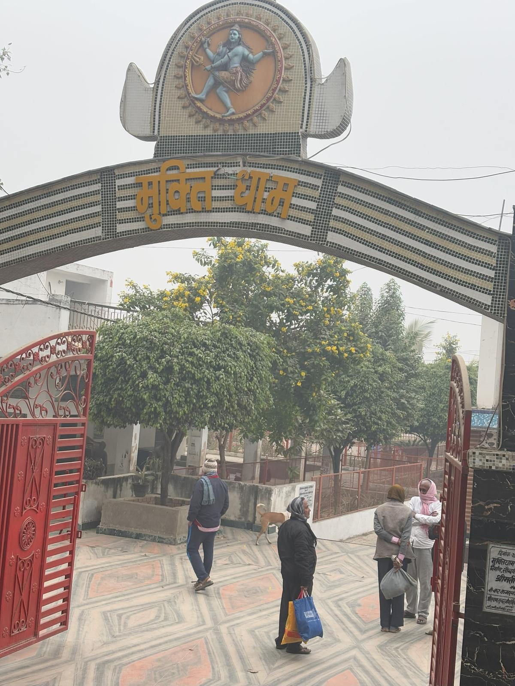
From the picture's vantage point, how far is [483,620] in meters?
3.83

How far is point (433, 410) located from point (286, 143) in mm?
24180

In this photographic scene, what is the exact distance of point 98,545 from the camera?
1062cm

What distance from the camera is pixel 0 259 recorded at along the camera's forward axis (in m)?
6.36

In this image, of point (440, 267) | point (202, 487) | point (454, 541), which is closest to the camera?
point (454, 541)

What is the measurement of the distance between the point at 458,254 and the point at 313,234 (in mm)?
1123

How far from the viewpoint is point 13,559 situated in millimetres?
5684

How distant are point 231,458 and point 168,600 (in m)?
22.6

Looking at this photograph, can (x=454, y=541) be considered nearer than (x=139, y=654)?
Yes

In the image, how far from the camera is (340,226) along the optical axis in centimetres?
533

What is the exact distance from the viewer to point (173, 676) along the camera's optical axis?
19.0ft

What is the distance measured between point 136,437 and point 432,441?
18.1 meters

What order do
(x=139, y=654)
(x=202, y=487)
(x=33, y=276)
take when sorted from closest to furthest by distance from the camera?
(x=139, y=654), (x=202, y=487), (x=33, y=276)

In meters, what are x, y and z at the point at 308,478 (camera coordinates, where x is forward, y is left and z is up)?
(20.12, -1.48, -3.93)

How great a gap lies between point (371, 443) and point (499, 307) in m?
17.6

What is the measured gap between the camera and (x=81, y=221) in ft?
19.9

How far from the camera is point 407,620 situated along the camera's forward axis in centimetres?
755

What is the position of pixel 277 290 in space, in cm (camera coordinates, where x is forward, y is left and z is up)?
(1556, -44, 117)

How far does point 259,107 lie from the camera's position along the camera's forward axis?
18.8ft

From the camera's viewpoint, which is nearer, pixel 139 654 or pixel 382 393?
pixel 139 654

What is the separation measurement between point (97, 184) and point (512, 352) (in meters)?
3.83

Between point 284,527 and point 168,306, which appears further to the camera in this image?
point 168,306

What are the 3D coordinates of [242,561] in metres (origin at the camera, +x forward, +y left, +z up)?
(10.25, 0.23, -3.22)
